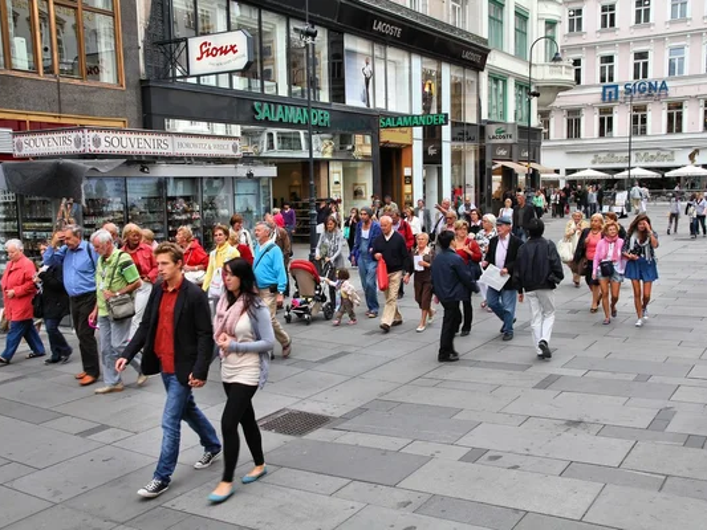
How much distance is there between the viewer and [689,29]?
54.2 metres

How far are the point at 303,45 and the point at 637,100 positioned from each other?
40.7 m

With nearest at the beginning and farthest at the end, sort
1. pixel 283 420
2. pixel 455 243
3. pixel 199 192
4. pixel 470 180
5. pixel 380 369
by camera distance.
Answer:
pixel 283 420 → pixel 380 369 → pixel 455 243 → pixel 199 192 → pixel 470 180

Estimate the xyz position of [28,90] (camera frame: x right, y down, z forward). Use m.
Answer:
(-6.92, -3.71, 15.25)

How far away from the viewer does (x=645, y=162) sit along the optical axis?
185 feet

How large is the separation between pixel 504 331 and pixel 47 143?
8.27 m

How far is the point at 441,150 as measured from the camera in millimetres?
33621

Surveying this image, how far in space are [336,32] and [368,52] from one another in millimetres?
2249

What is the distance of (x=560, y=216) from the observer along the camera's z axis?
132 ft

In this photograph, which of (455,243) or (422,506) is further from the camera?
(455,243)

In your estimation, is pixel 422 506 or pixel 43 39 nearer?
pixel 422 506

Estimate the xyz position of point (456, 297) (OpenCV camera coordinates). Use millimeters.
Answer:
(1316, 413, 9149)

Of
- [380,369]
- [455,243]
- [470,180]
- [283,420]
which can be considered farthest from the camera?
[470,180]

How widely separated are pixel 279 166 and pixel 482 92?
15.3 meters

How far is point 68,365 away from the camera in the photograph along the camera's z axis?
947 centimetres

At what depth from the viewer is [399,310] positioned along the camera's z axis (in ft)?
42.4

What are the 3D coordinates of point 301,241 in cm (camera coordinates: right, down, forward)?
(-190, -85, 2635)

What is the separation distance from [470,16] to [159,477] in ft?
111

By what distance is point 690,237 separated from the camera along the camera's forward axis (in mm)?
25249

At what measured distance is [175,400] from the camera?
5.32 metres

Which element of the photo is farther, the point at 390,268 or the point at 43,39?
the point at 43,39

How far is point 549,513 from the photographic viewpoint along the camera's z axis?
15.6 ft

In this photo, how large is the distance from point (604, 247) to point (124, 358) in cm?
795
